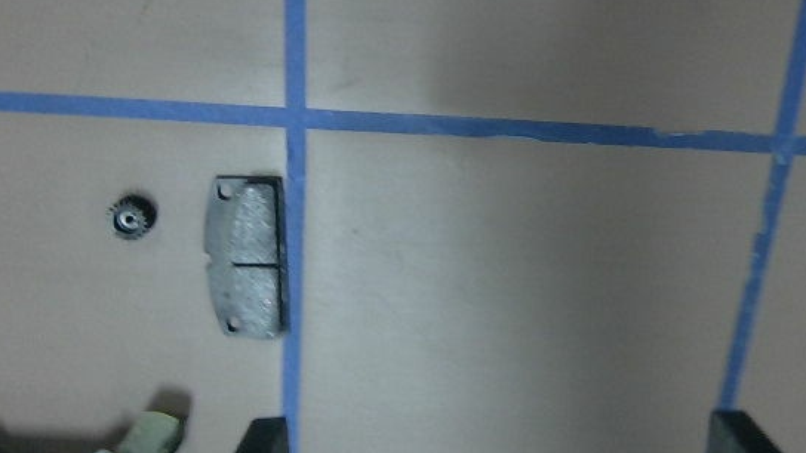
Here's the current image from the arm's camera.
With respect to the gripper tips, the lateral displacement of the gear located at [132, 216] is 0.203 m to the left.
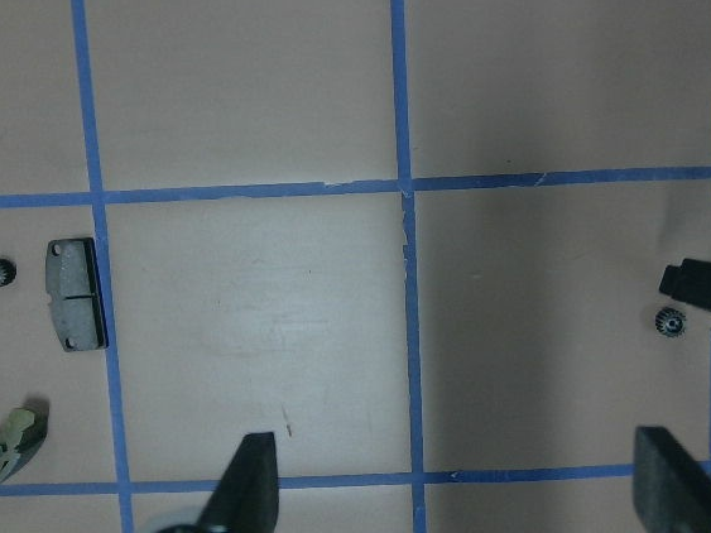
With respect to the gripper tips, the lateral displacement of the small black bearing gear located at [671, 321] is 0.193 m to the right.
